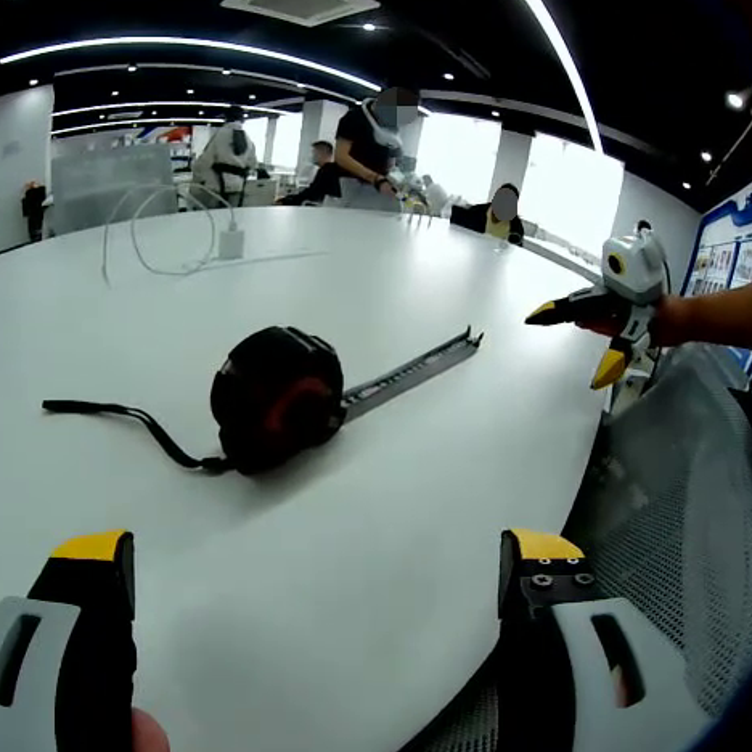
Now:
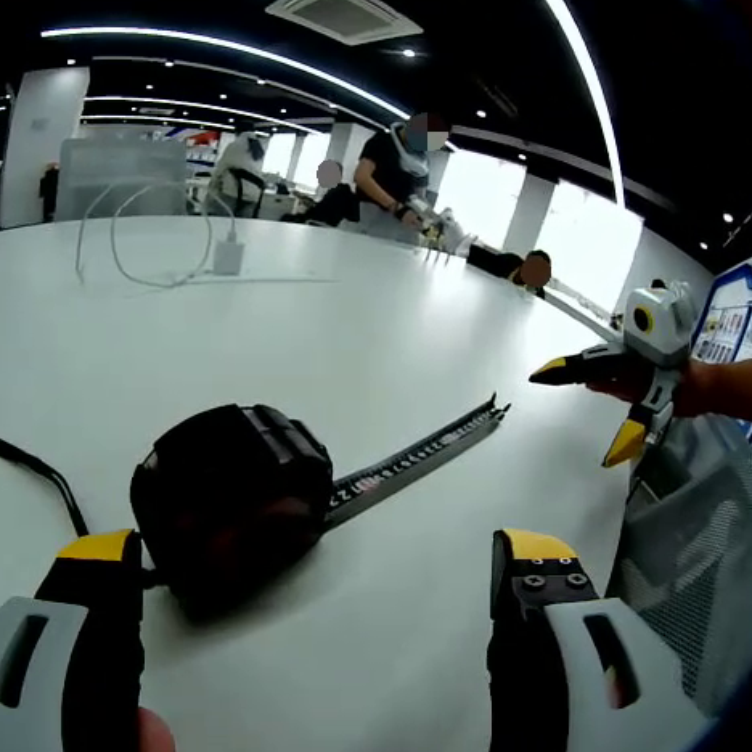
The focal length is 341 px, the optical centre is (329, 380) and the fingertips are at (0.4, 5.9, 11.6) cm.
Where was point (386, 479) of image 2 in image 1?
[383, 389]
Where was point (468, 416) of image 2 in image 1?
[447, 344]
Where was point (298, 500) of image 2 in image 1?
[322, 383]
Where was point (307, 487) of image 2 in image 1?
[327, 372]
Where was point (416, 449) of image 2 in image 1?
[406, 368]
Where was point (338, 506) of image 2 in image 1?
[349, 407]
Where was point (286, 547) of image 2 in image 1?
[316, 425]
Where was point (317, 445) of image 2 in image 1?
[329, 347]
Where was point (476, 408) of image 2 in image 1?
[454, 338]
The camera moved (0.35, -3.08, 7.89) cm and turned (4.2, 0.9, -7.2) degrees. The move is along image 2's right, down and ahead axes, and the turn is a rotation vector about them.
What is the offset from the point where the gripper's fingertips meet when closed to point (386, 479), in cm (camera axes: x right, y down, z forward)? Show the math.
In image 1: (383, 389)
Lens distortion: too large to triangulate
Depth by eye ≈ 21.8 cm
Right of the camera ≈ 3.8 cm
Down from the camera ≈ 6.6 cm
Offset = (right, down, depth) - fingertips = (3.8, 6.6, 21.8) - (0.4, 5.9, 11.6) = (3.4, 0.7, 10.2) cm
Between the fingers? no
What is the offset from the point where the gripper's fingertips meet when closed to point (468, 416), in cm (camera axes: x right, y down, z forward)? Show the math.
In image 1: (447, 344)
Lens distortion: too large to triangulate
Depth by eye ≈ 31.0 cm
Right of the camera ≈ 13.5 cm
Down from the camera ≈ 3.5 cm
Offset = (right, down, depth) - fingertips = (13.5, 3.5, 31.0) - (0.4, 5.9, 11.6) = (13.1, -2.4, 19.4) cm
Between the fingers? no
